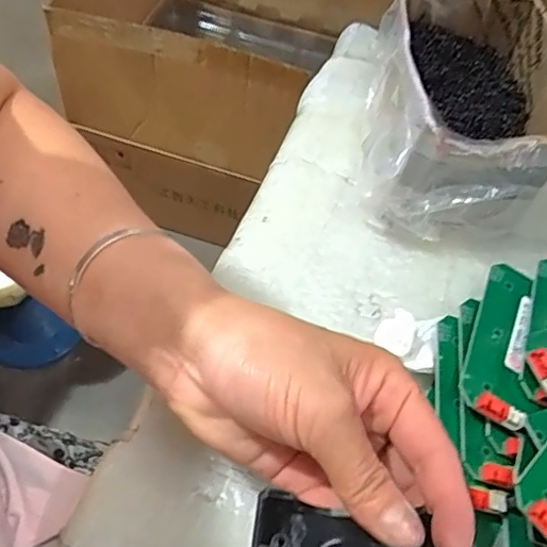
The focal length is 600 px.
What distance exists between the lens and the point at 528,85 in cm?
37.7

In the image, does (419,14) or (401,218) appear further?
(419,14)

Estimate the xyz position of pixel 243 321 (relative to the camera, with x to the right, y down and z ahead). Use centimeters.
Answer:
(-1.1, 1.8, 21.8)

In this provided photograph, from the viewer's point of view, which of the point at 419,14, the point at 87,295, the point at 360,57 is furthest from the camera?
the point at 360,57

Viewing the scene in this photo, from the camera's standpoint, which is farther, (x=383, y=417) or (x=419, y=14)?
(x=419, y=14)

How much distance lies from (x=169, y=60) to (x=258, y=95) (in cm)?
16.2

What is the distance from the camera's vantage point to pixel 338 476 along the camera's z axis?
0.201 m

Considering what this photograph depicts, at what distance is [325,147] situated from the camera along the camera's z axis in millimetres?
401

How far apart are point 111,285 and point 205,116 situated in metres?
0.892

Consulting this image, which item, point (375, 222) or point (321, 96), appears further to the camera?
point (321, 96)

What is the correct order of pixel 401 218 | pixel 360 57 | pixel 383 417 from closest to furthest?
pixel 383 417
pixel 401 218
pixel 360 57

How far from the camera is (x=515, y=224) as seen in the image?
36.7 centimetres

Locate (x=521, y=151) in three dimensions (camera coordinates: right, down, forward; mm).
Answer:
(126, -62, 314)

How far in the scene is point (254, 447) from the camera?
229 mm

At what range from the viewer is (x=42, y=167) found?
0.924 ft

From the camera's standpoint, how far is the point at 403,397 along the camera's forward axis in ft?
0.732

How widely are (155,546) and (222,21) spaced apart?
141.6cm

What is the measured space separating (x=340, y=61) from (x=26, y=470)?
1.188ft

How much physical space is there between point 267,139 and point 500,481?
87.2cm

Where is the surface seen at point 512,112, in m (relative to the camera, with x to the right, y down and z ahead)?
(0.145, -0.098, 0.376)

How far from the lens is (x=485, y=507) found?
26.4cm

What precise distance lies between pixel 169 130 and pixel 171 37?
0.180 meters

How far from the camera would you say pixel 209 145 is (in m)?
1.126
